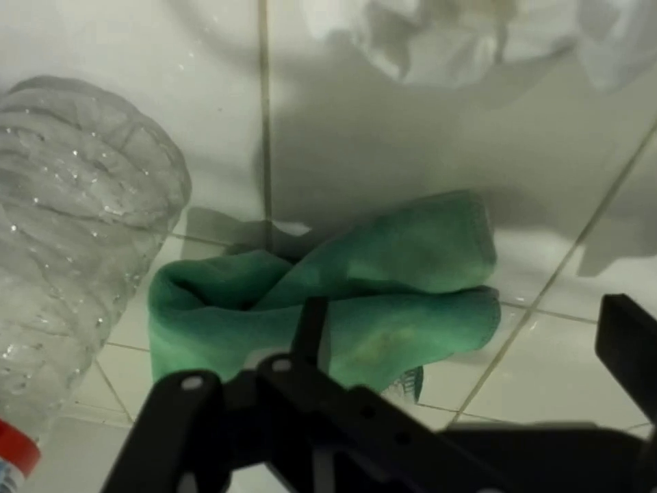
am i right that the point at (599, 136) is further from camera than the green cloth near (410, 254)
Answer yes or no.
No.
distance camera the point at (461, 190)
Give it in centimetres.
16.5cm from the camera.
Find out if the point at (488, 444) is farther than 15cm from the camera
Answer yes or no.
No.
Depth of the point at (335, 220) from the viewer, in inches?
That's 7.4in.
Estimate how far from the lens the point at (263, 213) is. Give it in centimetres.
I'd estimate 19.4cm.
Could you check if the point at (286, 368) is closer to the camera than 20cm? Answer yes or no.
Yes.
